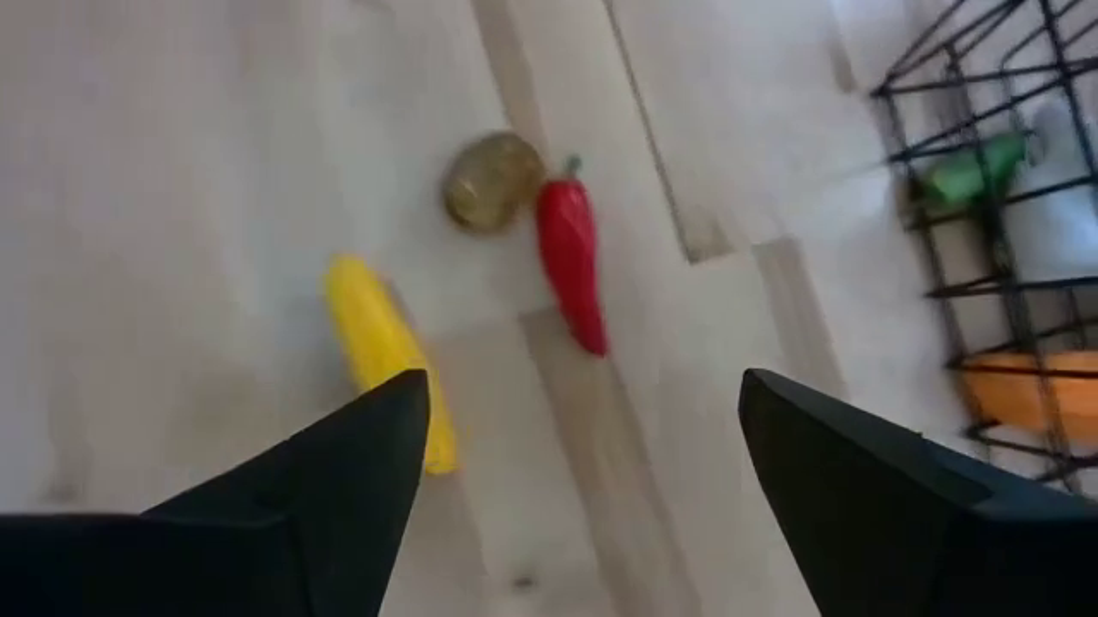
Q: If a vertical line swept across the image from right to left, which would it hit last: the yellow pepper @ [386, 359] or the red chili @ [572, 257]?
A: the yellow pepper
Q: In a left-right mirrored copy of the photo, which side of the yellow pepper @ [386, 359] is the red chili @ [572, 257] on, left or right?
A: left
